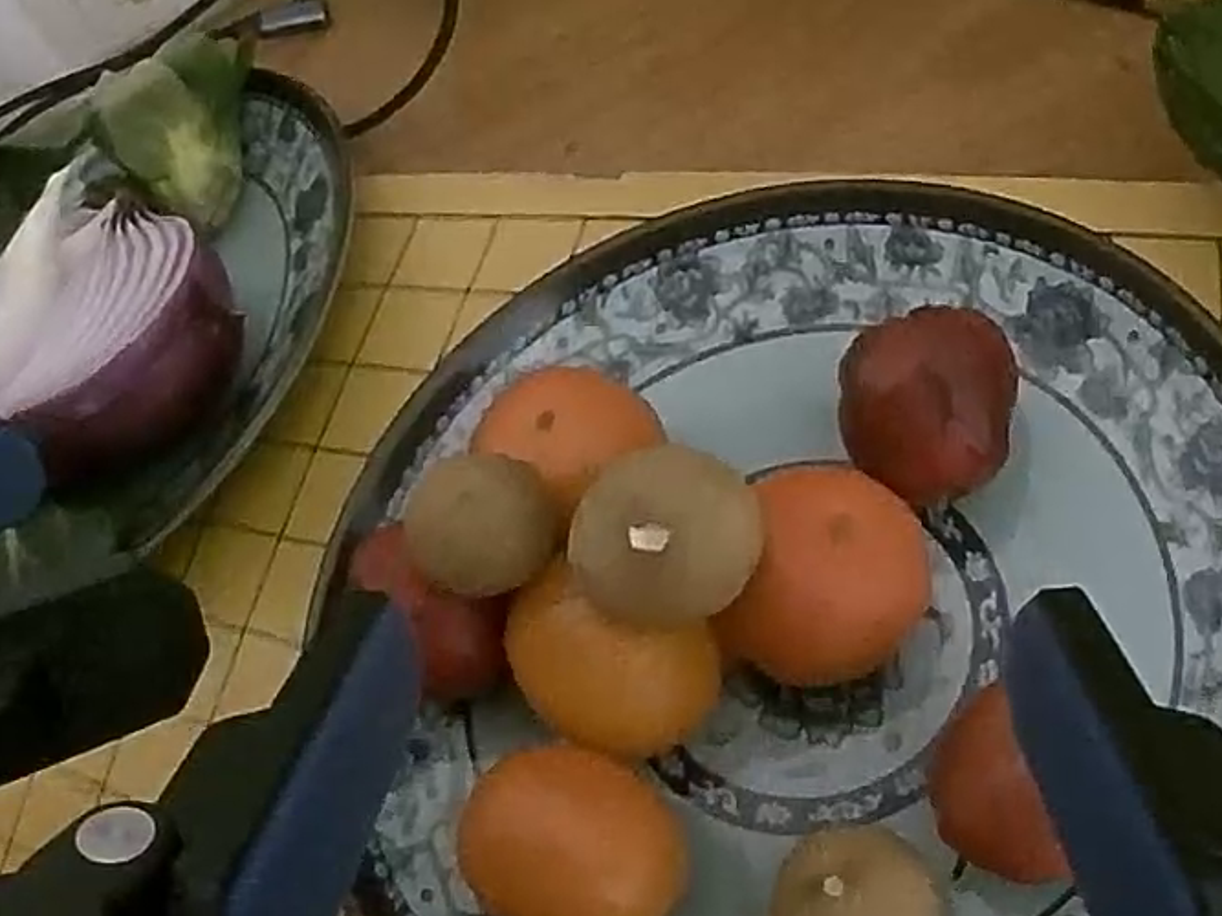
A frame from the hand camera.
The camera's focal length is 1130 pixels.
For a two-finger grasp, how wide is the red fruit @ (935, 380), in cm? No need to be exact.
3 centimeters.
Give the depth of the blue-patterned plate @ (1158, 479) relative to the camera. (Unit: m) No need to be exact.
0.18 meters.
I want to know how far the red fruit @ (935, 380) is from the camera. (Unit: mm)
175 millimeters.
